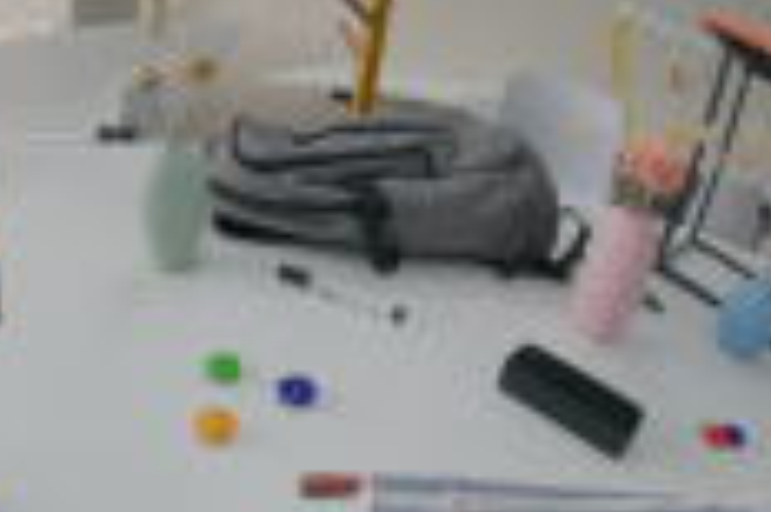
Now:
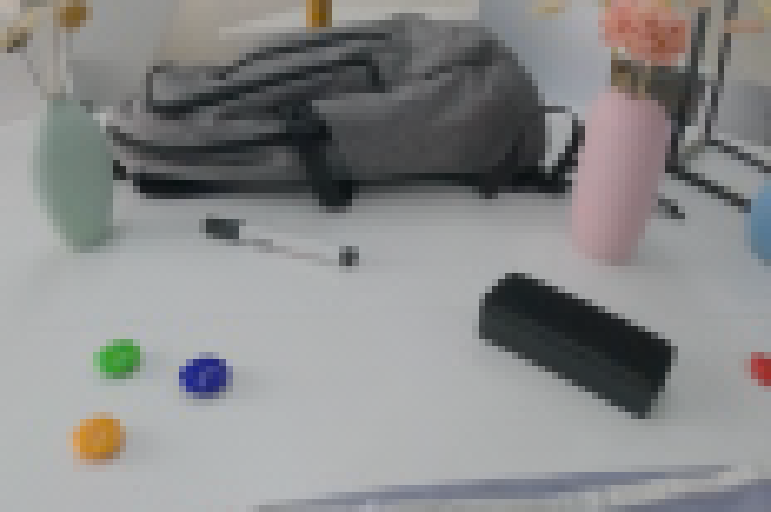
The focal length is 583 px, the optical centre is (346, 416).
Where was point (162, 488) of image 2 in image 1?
[270, 468]
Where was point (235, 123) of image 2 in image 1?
[313, 188]
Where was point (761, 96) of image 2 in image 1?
[753, 196]
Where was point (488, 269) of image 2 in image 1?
[508, 338]
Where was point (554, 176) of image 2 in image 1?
[560, 266]
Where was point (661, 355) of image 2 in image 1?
[631, 417]
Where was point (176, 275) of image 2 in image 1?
[258, 309]
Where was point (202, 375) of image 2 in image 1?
[294, 389]
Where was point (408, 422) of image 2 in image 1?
[450, 442]
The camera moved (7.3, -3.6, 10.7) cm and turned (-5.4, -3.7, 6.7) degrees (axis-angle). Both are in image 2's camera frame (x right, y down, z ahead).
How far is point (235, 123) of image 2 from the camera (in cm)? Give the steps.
Same point in image 1: (313, 188)
Lens distortion: too large to triangulate
Depth: about 48.6 cm
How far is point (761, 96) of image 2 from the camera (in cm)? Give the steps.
Same point in image 1: (753, 196)
Lens distortion: too large to triangulate
Depth: about 168.8 cm
